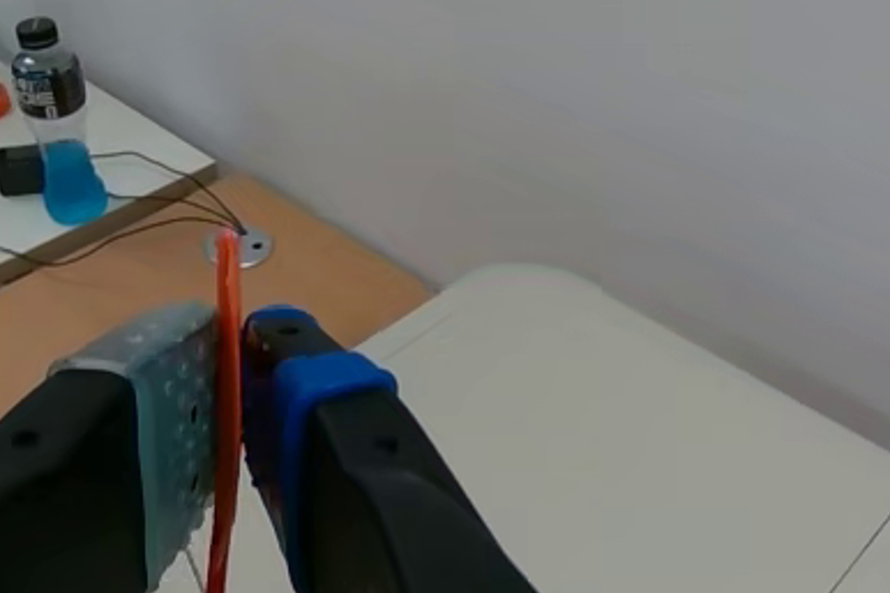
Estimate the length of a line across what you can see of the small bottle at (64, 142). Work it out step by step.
Physical size ≈ 22.4 cm
Edge pixels: (33, 18), (84, 222)
Size in the image = sqrt((84 - 33)^2 + (222 - 18)^2) = 210 px
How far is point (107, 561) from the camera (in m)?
0.095
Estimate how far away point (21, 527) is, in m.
0.079
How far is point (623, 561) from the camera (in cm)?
43.6
